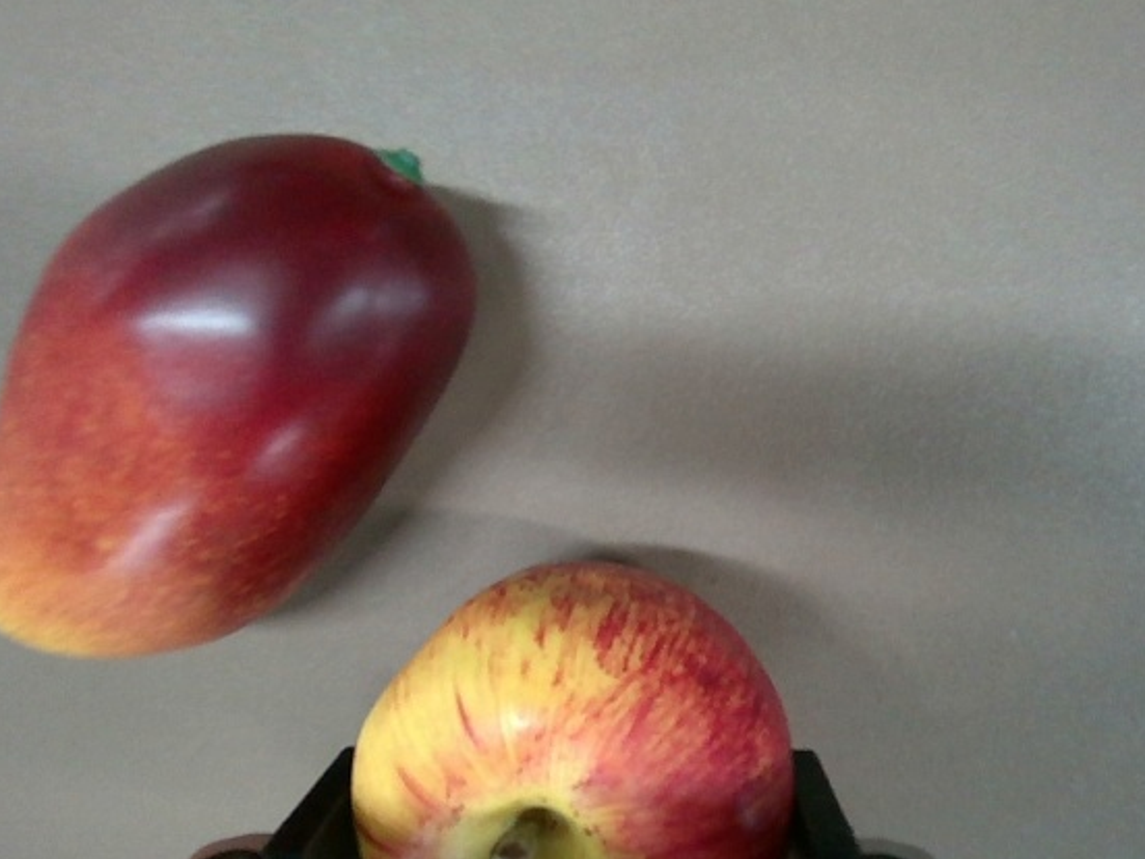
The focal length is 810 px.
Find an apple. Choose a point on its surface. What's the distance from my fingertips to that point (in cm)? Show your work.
Where the fingertips would meet: pixel (578, 806), depth ≈ 16.4 cm
Apple: pixel (573, 779), depth ≈ 11.2 cm
Ahead = object depth - fingertip depth = 11.2 - 16.4 = -5.2 cm
Right of the fingertips ≈ 0.3 cm
Down from the fingertips ≈ -2.4 cm
Straight-line distance = sqrt(ahead^2 + right^2 + down^2) = sqrt((-5.2)^2 + 0.3^2 + (-2.4)^2) = 5.7 cm
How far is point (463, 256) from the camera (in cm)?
14.3
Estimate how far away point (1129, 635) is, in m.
0.170
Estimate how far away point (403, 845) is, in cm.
11.8
